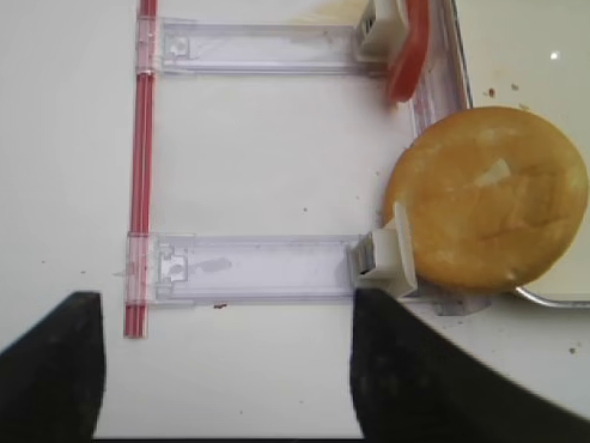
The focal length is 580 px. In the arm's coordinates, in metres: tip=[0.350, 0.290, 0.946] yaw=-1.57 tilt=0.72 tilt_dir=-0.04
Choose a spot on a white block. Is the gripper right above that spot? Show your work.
White block: at (388, 262)
Going straight down, the gripper lands at: (210, 376)
Error right in the picture ~ 0.082 m
Error up in the picture ~ 0.048 m
Picture right, in the arm's axes = (cos(yaw), sin(yaw)) = (cos(-1.57), sin(-1.57)) = (0.001, -1.000)
Picture up, in the arm's axes = (-sin(yaw), cos(yaw)) = (1.000, 0.001)
Move = error right * picture right + error up * picture up = 0.082 * (0.001, -1.000) + 0.048 * (1.000, 0.001) = (0.048, -0.082) m
Goal = tip + move = (0.350, 0.290) + (0.048, -0.082) = (0.398, 0.208) m
Length of the move = sqrt(0.048**2 + (-0.082)**2) = 0.095 m
Lined up (within 0.02 m)? 0.095 >= 0.02, so no
